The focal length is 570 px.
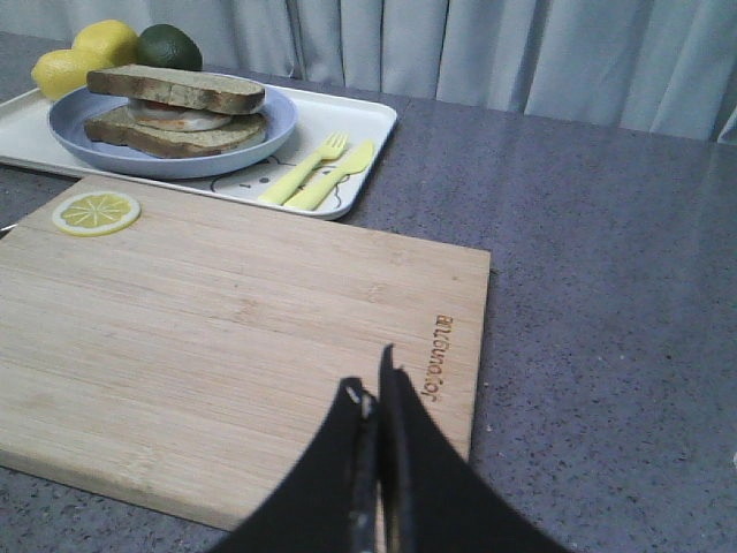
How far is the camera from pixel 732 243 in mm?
488

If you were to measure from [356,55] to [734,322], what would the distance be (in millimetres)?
519

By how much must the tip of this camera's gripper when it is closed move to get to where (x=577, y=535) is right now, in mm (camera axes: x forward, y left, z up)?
(146, -94, -93)

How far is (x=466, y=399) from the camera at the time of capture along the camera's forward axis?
0.302 metres

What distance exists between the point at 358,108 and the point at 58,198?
34.7 centimetres

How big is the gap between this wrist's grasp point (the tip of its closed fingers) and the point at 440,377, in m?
0.203

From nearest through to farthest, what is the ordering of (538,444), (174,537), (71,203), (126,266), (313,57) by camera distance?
1. (174,537)
2. (538,444)
3. (126,266)
4. (71,203)
5. (313,57)

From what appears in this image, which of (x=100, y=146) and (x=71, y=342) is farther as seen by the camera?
(x=100, y=146)

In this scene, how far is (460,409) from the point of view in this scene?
0.296m

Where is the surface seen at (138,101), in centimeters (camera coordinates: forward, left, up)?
(53.3, 21.1, 15.0)

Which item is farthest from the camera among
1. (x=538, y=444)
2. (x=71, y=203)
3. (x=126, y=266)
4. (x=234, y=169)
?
(x=234, y=169)

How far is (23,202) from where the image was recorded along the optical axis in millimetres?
456

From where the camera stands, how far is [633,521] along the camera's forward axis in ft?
0.885

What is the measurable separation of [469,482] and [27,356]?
0.300 m

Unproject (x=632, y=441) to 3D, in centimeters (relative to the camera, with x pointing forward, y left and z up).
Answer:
(30.8, -14.4, -9.6)

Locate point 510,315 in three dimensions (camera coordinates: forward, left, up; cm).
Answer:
(38.7, -9.9, -3.5)

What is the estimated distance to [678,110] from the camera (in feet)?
2.174

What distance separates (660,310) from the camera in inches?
15.93

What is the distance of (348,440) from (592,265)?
402 millimetres

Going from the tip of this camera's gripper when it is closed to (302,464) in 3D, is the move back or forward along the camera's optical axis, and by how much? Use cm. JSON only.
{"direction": "back", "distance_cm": 3.6}

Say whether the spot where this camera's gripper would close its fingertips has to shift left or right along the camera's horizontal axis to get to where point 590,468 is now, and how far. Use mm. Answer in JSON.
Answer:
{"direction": "right", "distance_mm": 112}

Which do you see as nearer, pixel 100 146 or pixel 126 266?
pixel 126 266

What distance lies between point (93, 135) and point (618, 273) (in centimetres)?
46.8

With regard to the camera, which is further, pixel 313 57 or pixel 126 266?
pixel 313 57

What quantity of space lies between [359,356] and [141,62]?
489mm

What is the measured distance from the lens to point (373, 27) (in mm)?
698

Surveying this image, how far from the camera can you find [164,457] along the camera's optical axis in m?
0.262
